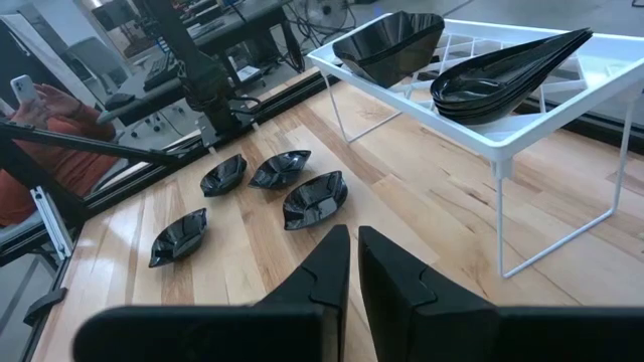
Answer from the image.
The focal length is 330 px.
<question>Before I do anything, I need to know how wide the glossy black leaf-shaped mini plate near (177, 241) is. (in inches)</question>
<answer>4 inches</answer>
